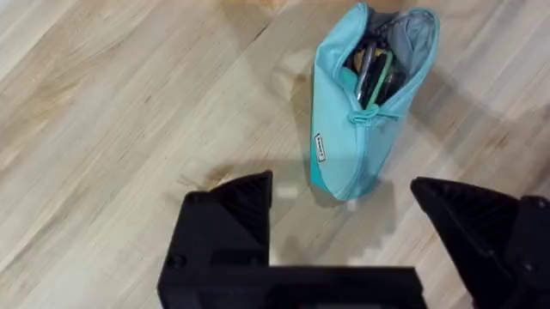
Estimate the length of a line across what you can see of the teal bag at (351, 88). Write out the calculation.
Actual size ≈ 11.2 cm
Opposite edges: (314, 71), (406, 115)
Size in pixels = √((406 − 314)² + (115 − 71)²) = 102 px
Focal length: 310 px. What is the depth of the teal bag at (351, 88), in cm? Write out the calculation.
Distance = focal length × actual size ÷ size in pixels = 310 × 11.2 ÷ 102 = 34.0 cm
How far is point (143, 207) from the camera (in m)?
0.405
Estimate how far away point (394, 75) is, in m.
0.384
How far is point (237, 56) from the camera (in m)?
0.424
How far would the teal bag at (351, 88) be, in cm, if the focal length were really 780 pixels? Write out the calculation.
Distance = focal length × actual size ÷ size in pixels = 780 × 11.2 ÷ 102 = 85.6 cm
